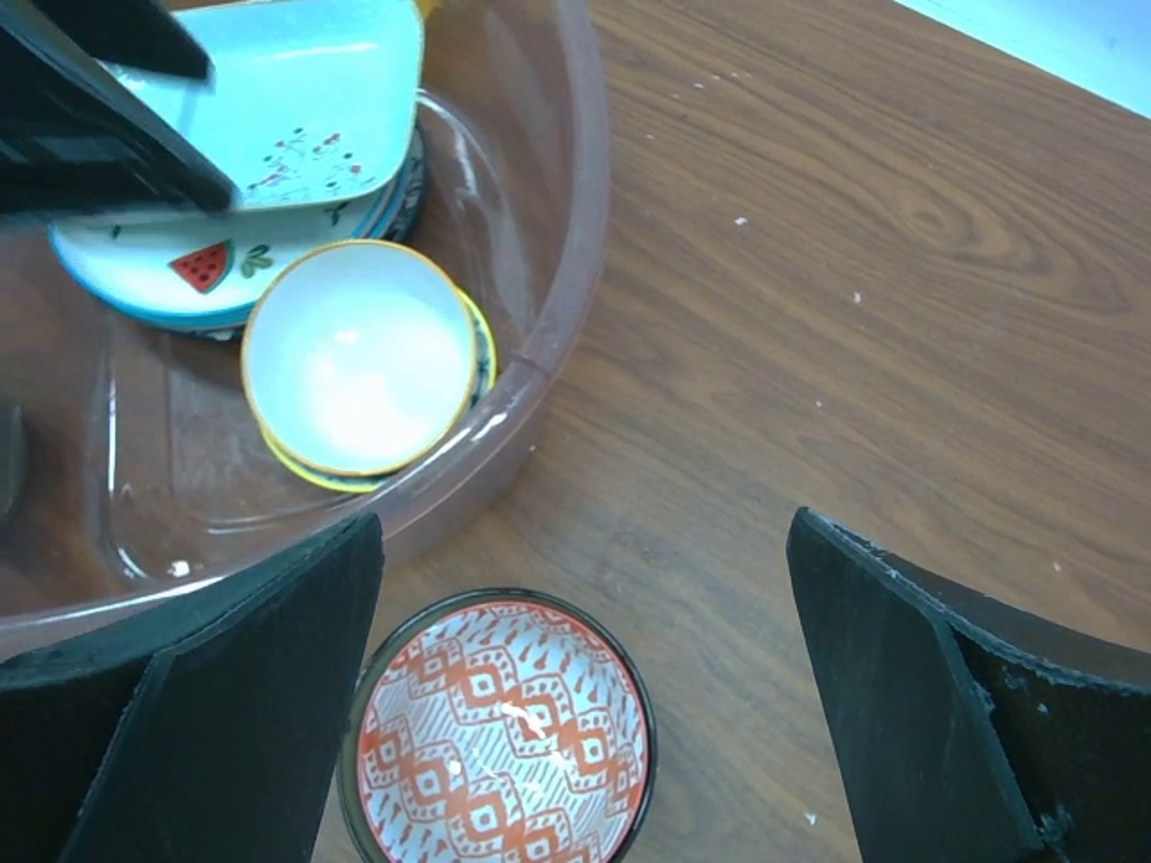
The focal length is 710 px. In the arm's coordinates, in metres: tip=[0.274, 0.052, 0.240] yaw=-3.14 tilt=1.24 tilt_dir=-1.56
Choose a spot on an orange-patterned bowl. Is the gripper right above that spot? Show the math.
Orange-patterned bowl: at (500, 741)
Going straight down, the gripper lands at: (589, 617)
Offset right in the picture ~ -0.042 m
Offset up in the picture ~ -0.051 m
Picture right, in the arm's axes = (cos(yaw), sin(yaw)) = (cos(-3.14), sin(-3.14)) = (-1.000, -0.002)
Picture up, in the arm's axes = (-sin(yaw), cos(yaw)) = (0.002, -1.000)
Move = offset right * picture right + offset up * picture up = -0.042 * (-1.000, -0.002) + (-0.051) * (0.002, -1.000) = (0.042, 0.051) m
New position = tip + move = (0.274, 0.052) + (0.042, 0.051) = (0.316, 0.103) m
Length of the move = sqrt(0.042**2 + 0.051**2) = 0.066 m
Lined up (within 0.02 m)? 0.066 >= 0.02, so no
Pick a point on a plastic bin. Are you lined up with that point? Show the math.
Plastic bin: at (157, 493)
Going straight down, the gripper lands at: (589, 617)
Offset right in the picture ~ -0.241 m
Offset up in the picture ~ 0.073 m
Picture right, in the arm's axes = (cos(yaw), sin(yaw)) = (cos(-3.14), sin(-3.14)) = (-1.000, -0.002)
Picture up, in the arm's axes = (-sin(yaw), cos(yaw)) = (0.002, -1.000)
Move = offset right * picture right + offset up * picture up = -0.241 * (-1.000, -0.002) + 0.073 * (0.002, -1.000) = (0.241, -0.073) m
New position = tip + move = (0.274, 0.052) + (0.241, -0.073) = (0.515, -0.021) m
Length of the move = sqrt(0.241**2 + (-0.073)**2) = 0.252 m
Lined up (within 0.02 m)? 0.252 >= 0.02, so no
